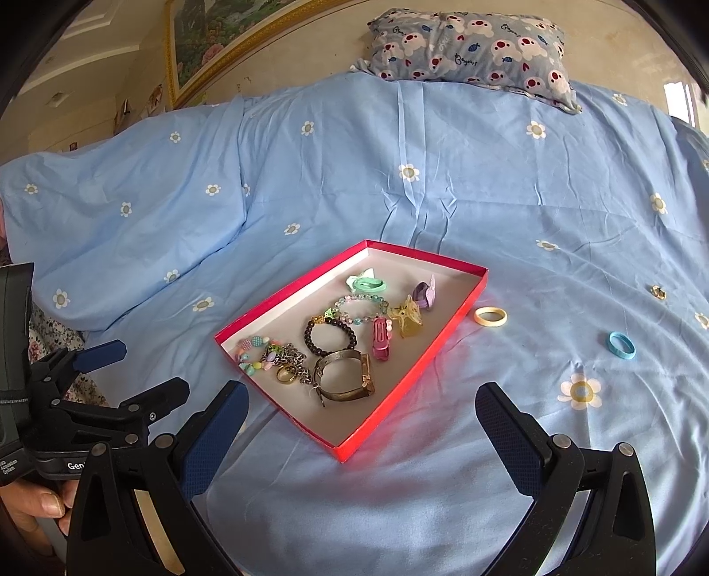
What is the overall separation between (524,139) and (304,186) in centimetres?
56.4

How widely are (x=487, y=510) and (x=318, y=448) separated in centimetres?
13.3

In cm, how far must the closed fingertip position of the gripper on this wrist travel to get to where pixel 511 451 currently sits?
7.8

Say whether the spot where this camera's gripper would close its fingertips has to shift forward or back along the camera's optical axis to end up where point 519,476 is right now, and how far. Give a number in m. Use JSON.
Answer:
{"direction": "back", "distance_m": 0.069}

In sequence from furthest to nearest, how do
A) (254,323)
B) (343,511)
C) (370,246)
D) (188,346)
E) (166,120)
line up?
(166,120) → (370,246) → (188,346) → (254,323) → (343,511)

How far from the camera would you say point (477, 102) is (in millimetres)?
454

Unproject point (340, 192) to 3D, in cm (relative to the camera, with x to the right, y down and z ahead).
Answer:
(-4.7, -27.2, 62.3)

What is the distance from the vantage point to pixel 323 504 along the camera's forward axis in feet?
0.47

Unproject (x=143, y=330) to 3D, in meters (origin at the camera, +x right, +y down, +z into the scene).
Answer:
(-0.436, 0.053, 0.418)

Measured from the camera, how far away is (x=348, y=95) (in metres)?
0.55

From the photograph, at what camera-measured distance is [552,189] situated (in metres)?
0.42

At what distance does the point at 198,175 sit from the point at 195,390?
75.6 cm

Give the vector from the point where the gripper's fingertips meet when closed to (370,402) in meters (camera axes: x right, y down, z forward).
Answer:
(0.007, 0.047, 0.090)

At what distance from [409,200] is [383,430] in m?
0.48

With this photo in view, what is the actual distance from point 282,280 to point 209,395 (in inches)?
9.85

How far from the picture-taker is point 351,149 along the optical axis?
1.925 ft

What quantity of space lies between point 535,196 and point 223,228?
32.28 inches

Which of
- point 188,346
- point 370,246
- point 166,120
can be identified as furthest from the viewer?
point 166,120

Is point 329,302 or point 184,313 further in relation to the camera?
point 184,313

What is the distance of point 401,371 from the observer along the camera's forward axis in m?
0.24

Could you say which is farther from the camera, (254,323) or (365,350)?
(254,323)

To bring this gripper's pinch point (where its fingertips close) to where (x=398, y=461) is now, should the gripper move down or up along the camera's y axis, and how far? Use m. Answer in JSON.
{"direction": "down", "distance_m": 0.075}

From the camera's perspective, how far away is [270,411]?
0.23 metres

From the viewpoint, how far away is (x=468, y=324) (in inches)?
11.18

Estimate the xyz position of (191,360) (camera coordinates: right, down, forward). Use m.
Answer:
(-0.243, 0.081, 0.333)

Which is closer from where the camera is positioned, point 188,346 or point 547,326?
point 547,326

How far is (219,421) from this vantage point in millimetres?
76
